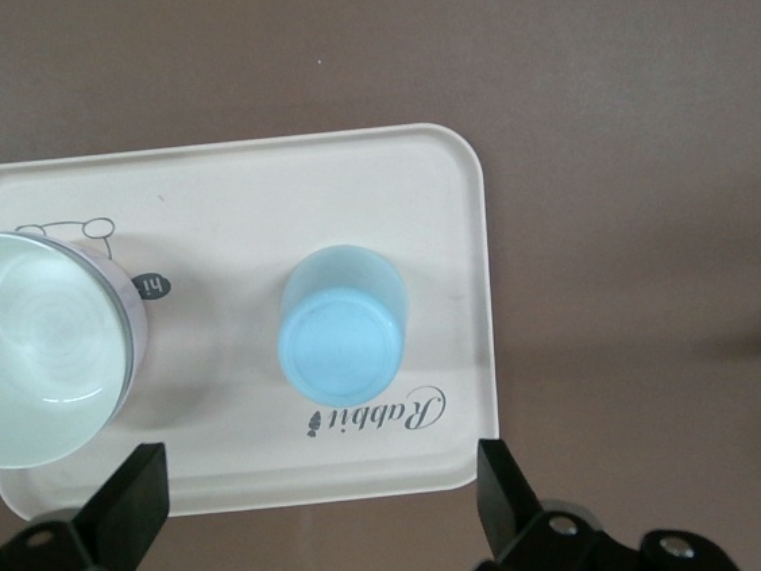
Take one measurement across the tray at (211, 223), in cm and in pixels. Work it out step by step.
Actual size ≈ 22.5 cm
Edges: (209, 144), (245, 508)
Size in the image = √((245 - 209)² + (508 - 144)²) = 366 px
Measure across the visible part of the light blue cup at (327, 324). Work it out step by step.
Actual size ≈ 5.4 cm
Edges: (283, 320), (403, 331)
Size in the image = √((403 - 283)² + (331 - 320)²) = 121 px
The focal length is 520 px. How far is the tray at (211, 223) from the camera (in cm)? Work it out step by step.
Depth = focal length · actual size / size in the image = 520 · 22.5 / 366 = 32.0 cm
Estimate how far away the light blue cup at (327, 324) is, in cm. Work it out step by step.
Depth = focal length · actual size / size in the image = 520 · 5.4 / 121 = 23.2 cm
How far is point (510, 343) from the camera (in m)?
0.32
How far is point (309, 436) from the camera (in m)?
0.32
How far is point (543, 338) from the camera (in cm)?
31.9
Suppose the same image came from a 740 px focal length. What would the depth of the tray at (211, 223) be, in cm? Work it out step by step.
Depth = focal length · actual size / size in the image = 740 · 22.5 / 366 = 45.5 cm
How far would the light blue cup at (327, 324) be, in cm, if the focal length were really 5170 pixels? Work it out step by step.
Depth = focal length · actual size / size in the image = 5170 · 5.4 / 121 = 230.7 cm
